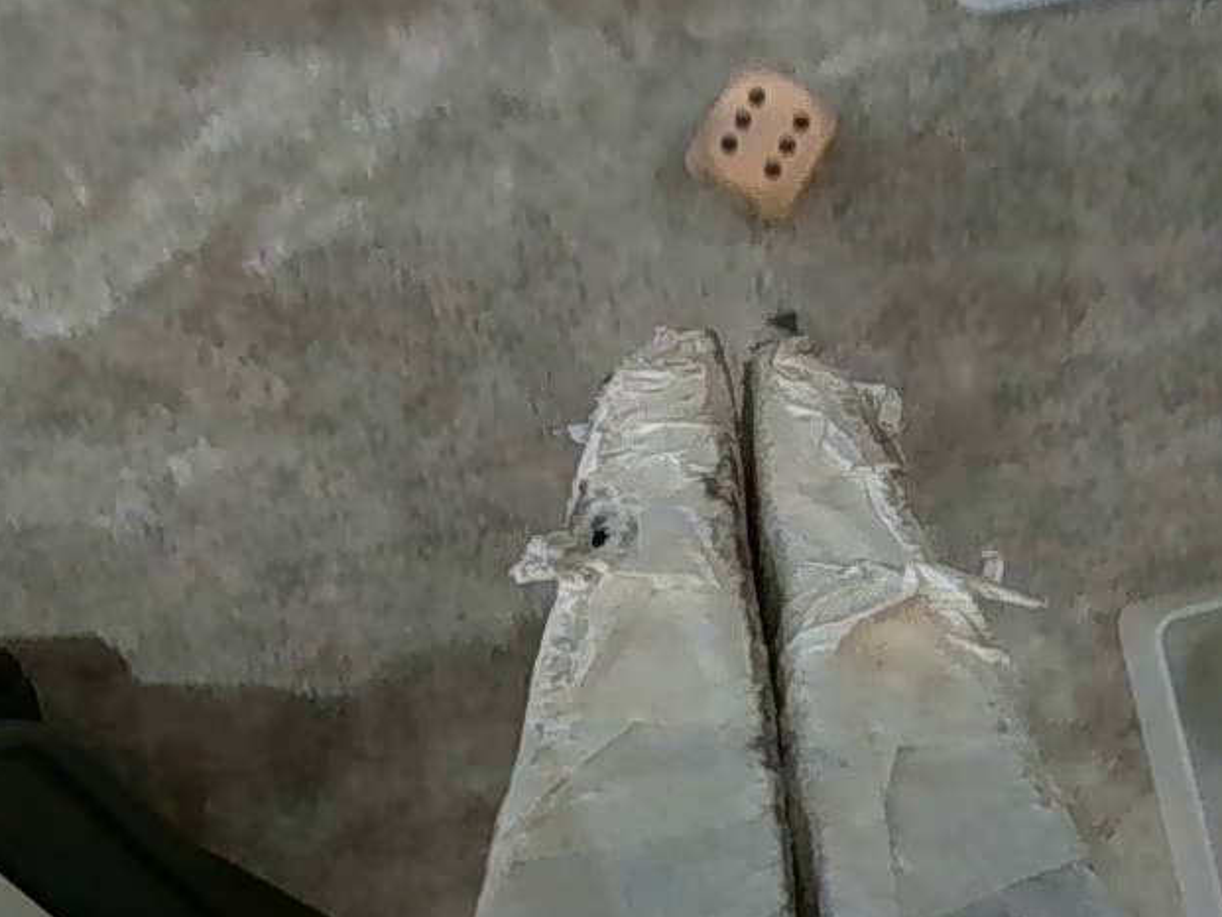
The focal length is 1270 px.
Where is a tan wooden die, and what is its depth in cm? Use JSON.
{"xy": [764, 132], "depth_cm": 51.4}
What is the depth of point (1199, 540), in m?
0.552
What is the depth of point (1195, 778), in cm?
52.9
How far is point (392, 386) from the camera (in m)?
0.575
